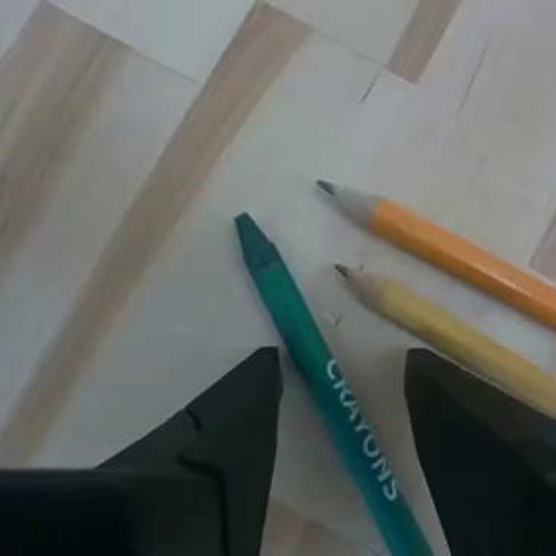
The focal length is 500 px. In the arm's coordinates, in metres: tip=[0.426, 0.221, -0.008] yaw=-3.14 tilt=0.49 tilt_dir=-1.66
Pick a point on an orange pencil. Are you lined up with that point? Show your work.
Orange pencil: pixel (467, 261)
Spot straight below the gripper: (341, 366)
Error right in the picture ≈ 0.029 m
Error up in the picture ≈ 0.024 m
Picture right, in the arm's axes = (cos(yaw), sin(yaw)) = (cos(-3.14), sin(-3.14)) = (-1.000, -0.002)
Picture up, in the arm's axes = (-sin(yaw), cos(yaw)) = (0.002, -1.000)
Move = error right × picture right + error up × picture up = 0.029 × (-1.000, -0.002) + 0.024 × (0.002, -1.000) = (-0.029, -0.024) m
New position = tip + move = (0.426, 0.221) + (-0.029, -0.024) = (0.397, 0.197) m
Distance to move = √((-0.029)² + (-0.024)²) = 0.038 m
Lined up (within 0.02 m)? 0.038 ≥ 0.02, so no
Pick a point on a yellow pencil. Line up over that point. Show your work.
Yellow pencil: pixel (528, 383)
Spot straight below the gripper: (341, 366)
Error right in the picture ≈ 0.043 m
Error up in the picture ≈ -0.004 m
Picture right, in the arm's axes = (cos(yaw), sin(yaw)) = (cos(-3.14), sin(-3.14)) = (-1.000, -0.002)
Picture up, in the arm's axes = (-sin(yaw), cos(yaw)) = (0.002, -1.000)
Move = error right × picture right + error up × picture up = 0.043 × (-1.000, -0.002) + (-0.004) × (0.002, -1.000) = (-0.043, 0.004) m
New position = tip + move = (0.426, 0.221) + (-0.043, 0.004) = (0.383, 0.225) m
Distance to move = √((-0.043)² + 0.004²) = 0.043 m
Lined up already (within 0.02 m)? 0.043 ≥ 0.02, so no
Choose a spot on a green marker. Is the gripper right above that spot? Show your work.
Green marker: pixel (281, 295)
Spot straight below the gripper: (341, 366)
Error right in the picture ≈ -0.014 m
Error up in the picture ≈ 0.015 m
Picture right, in the arm's axes = (cos(yaw), sin(yaw)) = (cos(-3.14), sin(-3.14)) = (-1.000, -0.002)
Picture up, in the arm's axes = (-sin(yaw), cos(yaw)) = (0.002, -1.000)
Move = error right × picture right + error up × picture up = -0.014 × (-1.000, -0.002) + 0.015 × (0.002, -1.000) = (0.014, -0.015) m
New position = tip + move = (0.426, 0.221) + (0.014, -0.015) = (0.440, 0.206) m
Distance to move = √(0.014² + (-0.015)²) = 0.021 m
Lined up (within 0.02 m)? 0.021 ≥ 0.02, so no
